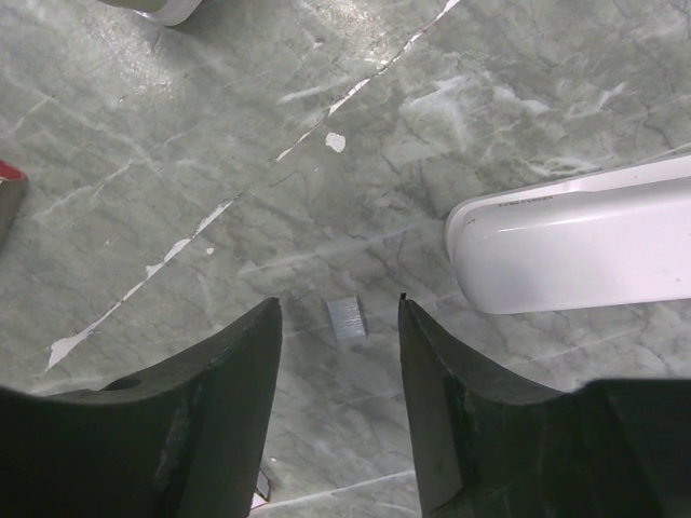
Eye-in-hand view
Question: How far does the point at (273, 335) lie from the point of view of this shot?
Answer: 135 mm

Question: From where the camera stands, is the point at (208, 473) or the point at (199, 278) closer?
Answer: the point at (208, 473)

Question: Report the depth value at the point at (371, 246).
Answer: 153 mm

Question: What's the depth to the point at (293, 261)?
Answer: 156 mm

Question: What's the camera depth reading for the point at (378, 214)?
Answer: 149 mm

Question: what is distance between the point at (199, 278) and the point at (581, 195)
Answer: 131 mm

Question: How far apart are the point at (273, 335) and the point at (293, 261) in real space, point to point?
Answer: 31 mm

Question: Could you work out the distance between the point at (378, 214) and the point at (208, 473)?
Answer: 97 mm

